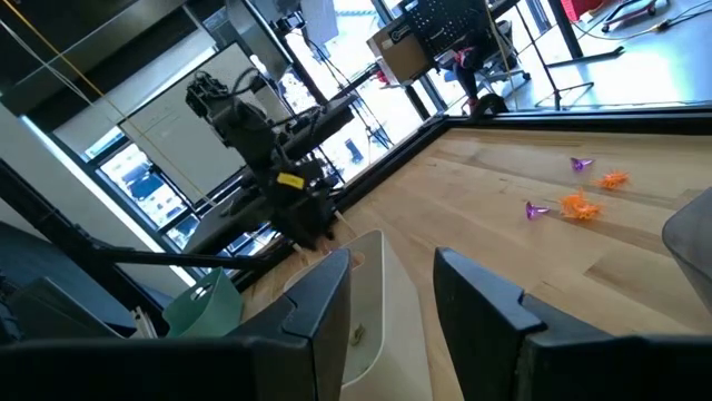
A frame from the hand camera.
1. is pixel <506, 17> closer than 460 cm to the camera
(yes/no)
Yes.
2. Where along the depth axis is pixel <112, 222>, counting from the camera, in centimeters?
329.0
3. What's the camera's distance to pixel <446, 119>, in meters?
0.791
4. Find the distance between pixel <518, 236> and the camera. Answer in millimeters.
373
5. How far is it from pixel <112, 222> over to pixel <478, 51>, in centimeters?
345.7
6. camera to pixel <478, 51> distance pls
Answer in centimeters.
258.7
